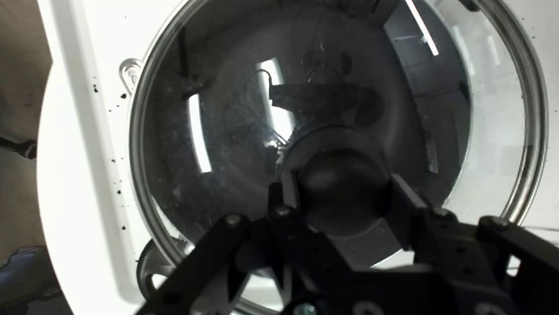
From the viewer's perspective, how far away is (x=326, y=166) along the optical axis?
155mm

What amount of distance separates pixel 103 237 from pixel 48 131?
14.4 centimetres

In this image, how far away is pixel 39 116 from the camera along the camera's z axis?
1.230 m

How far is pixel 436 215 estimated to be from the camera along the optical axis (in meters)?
0.124

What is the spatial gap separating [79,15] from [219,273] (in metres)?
0.356

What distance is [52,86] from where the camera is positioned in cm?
36.5

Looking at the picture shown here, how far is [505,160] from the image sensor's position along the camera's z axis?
0.342 meters

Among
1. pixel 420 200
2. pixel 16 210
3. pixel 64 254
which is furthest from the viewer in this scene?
pixel 16 210

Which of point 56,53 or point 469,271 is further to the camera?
point 56,53

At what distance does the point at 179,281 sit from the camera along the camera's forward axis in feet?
0.291

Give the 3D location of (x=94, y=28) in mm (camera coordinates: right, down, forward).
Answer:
(-195, -137, 338)

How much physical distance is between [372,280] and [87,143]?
368 mm

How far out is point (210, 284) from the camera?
8.8cm

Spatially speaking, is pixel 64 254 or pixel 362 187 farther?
pixel 64 254

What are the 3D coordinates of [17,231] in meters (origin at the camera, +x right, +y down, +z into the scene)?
(-1.140, 0.317, 1.399)

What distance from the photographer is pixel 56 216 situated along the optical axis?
419mm

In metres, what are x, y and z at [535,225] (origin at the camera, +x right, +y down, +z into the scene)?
(0.290, 0.075, 0.363)

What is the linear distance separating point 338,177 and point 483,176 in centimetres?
27.7

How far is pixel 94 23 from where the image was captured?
0.337 m

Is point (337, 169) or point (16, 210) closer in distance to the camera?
point (337, 169)

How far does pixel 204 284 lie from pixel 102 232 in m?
0.373

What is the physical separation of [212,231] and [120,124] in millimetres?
311

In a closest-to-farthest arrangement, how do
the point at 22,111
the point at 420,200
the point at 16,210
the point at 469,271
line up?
the point at 469,271 → the point at 420,200 → the point at 22,111 → the point at 16,210
